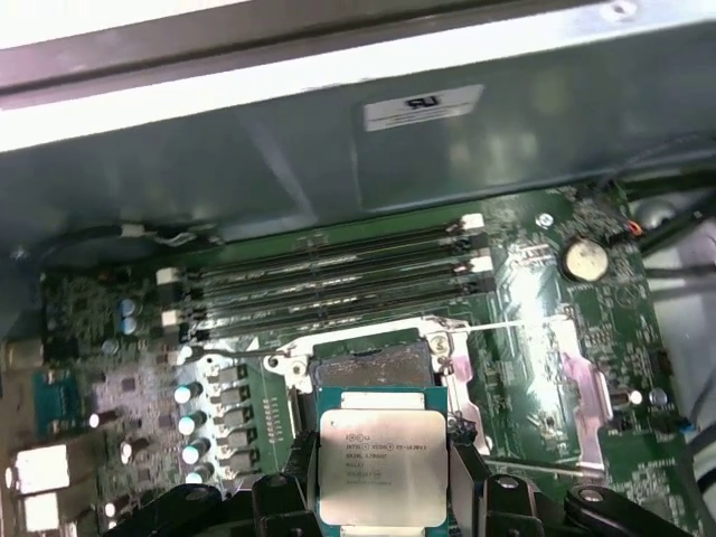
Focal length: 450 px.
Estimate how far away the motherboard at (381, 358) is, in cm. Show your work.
Real size ≈ 29.7 cm
Edge pixels: (44, 356), (668, 361)
Apparent size = √((668 − 44)² + (361 − 356)²) = 624 px
Distance = focal length × real size ÷ apparent size = 450 × 29.7 ÷ 624 = 21.4 cm
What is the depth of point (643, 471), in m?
0.211
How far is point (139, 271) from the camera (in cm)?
23.0
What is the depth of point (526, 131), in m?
0.148
